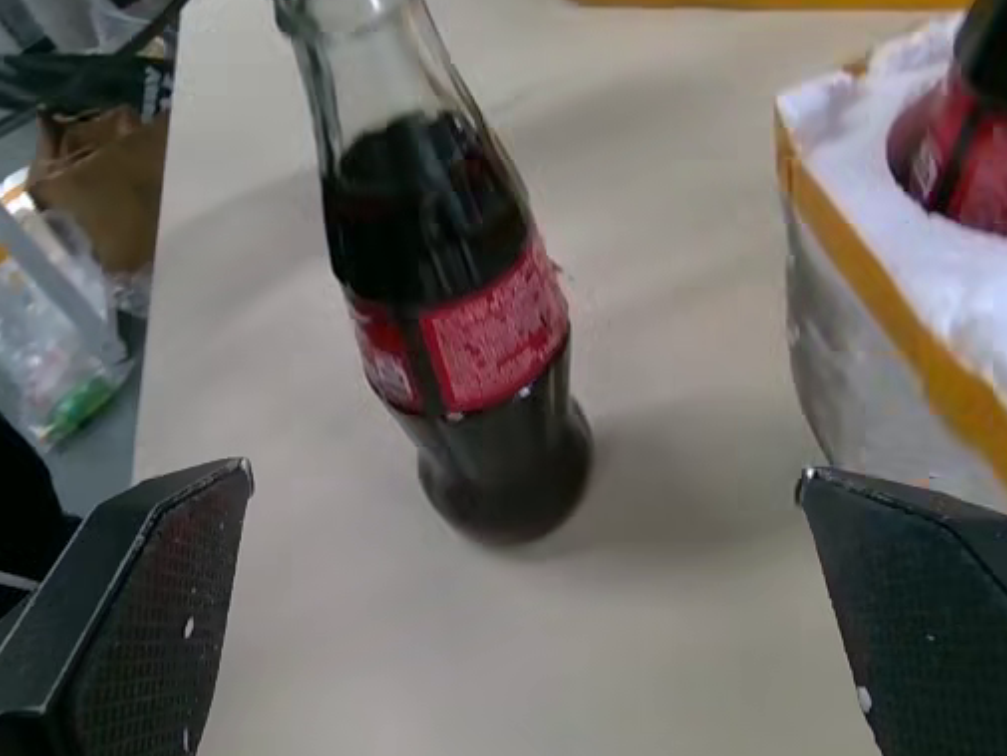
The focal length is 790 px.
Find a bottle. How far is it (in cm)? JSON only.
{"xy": [443, 266], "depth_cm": 17.0}
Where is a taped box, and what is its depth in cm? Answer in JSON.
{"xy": [922, 316], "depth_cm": 14.6}
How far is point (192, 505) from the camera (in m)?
0.082
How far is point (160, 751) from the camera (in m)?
0.070
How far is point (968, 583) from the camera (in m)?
0.069
